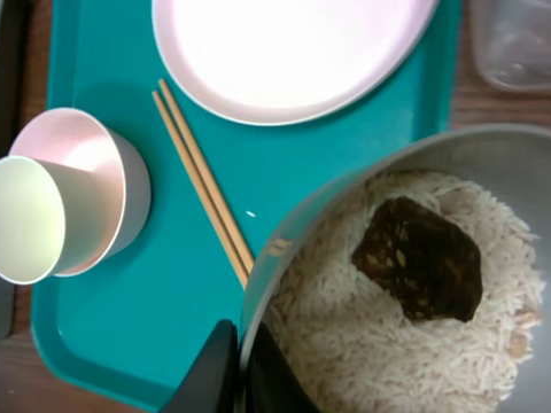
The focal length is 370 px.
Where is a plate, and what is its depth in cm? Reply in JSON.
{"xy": [272, 61], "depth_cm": 25.5}
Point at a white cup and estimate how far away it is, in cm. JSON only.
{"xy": [38, 217], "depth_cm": 24.2}
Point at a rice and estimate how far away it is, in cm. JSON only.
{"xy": [377, 363], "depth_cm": 12.0}
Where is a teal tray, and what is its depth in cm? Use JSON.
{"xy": [124, 319], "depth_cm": 30.5}
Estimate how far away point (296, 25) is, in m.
0.249
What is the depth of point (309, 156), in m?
0.251
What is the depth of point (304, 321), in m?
0.117
